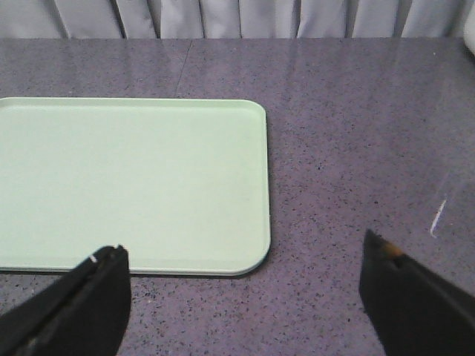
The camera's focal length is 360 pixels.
Can you tell how far the light green tray seen at (159, 177) is from the camera in millimetres? Digits only. Answer: 387
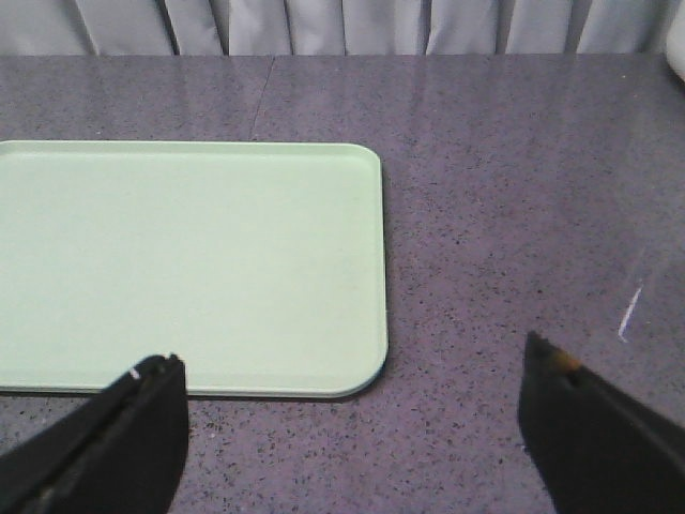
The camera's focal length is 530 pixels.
Can you tell how far the light green tray seen at (229, 256) is from the camera in millimetres? Digits only. Answer: 386
